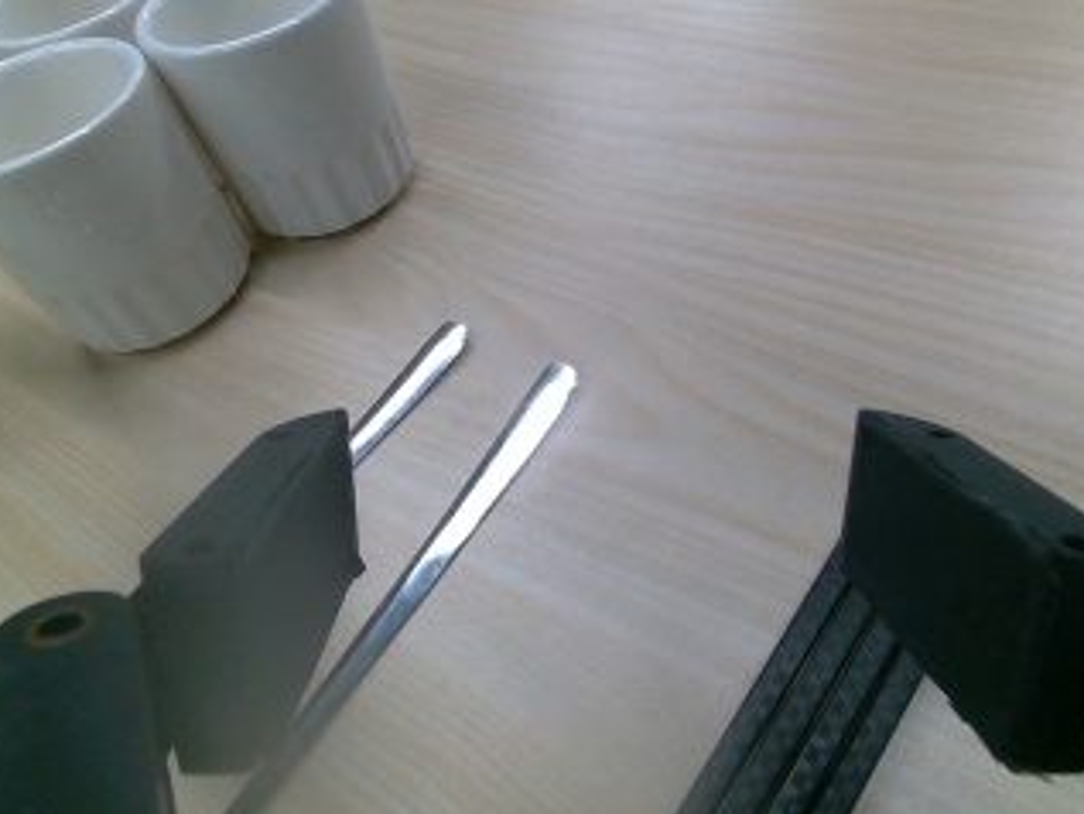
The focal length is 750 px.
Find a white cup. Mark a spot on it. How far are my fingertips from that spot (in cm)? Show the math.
Where the fingertips would meet: at (594, 451), depth ~ 11.2 cm
White cup: at (49, 155), depth ~ 17.2 cm
Forward = object depth - fingertip depth = 17.2 - 11.2 = 6.0 cm
Right of the fingertips ~ -12.2 cm
Down from the fingertips ~ -6.6 cm
Distance = sqrt(forward**2 + right**2 + down**2) = sqrt(6.0**2 + (-12.2)**2 + (-6.6)**2) = 15.1 cm
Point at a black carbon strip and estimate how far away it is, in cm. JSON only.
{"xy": [812, 726], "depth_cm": 13.4}
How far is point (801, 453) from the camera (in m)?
0.17
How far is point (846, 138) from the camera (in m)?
0.23
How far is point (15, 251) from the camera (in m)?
0.19
